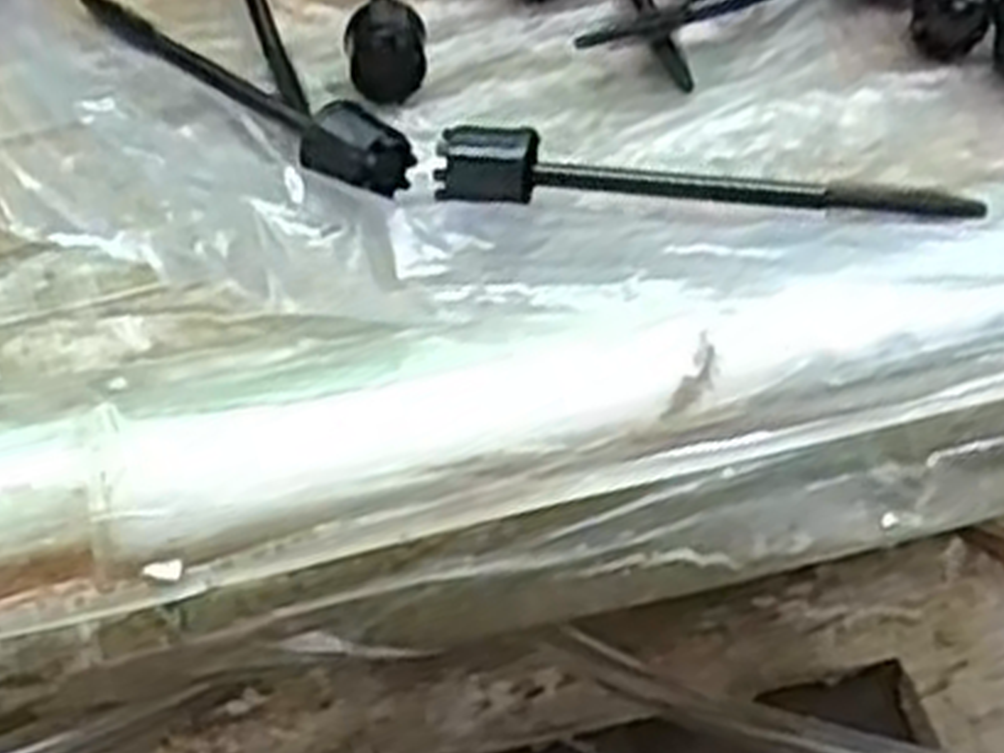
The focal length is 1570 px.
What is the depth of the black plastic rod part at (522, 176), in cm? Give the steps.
Opposite edges: (434, 182), (985, 203)
Physical span ≈ 9.2 cm
Span in the image = √((985 - 434)² + (203 - 182)²) = 551 px
Distance = focal length × physical span / span in the image = 1570 × 9.2 / 551 = 26.2 cm
